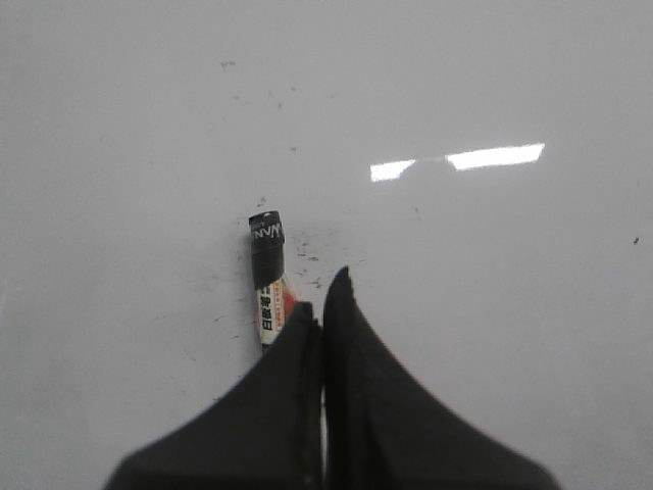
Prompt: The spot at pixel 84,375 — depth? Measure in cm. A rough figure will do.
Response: Depth: 34 cm.

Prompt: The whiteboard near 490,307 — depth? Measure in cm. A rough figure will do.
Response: Depth: 33 cm.

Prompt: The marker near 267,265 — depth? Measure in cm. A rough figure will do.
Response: Depth: 30 cm.

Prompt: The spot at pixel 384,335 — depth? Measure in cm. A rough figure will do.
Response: Depth: 33 cm.

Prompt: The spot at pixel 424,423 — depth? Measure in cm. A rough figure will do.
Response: Depth: 7 cm.

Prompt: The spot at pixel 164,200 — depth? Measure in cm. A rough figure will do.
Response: Depth: 33 cm.

